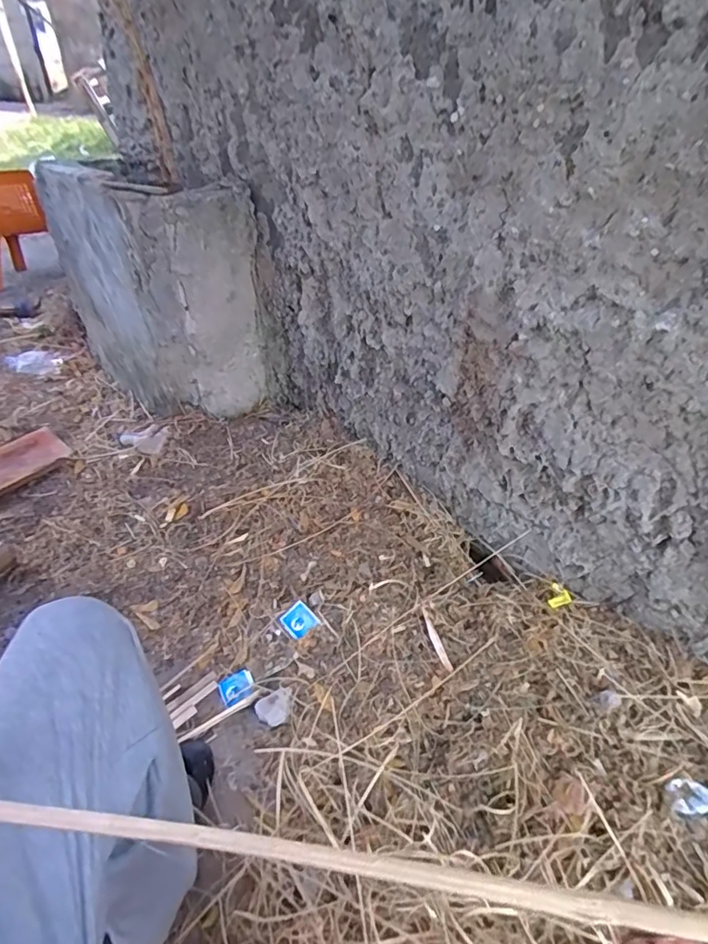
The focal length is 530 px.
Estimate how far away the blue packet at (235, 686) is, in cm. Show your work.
Edges: (219, 696), (253, 679)
Actual span ≈ 6.9 cm
Span in the image = √((253 − 219)² + (696 − 679)²) = 38 px
Distance = focal length × actual span / span in the image = 530 × 6.9 / 38 = 96.2 cm
